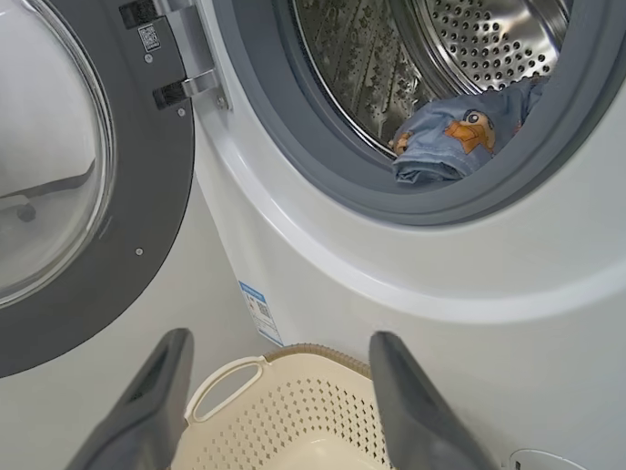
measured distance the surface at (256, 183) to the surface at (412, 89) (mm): 233
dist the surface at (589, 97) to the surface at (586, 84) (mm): 7
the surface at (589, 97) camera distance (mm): 228
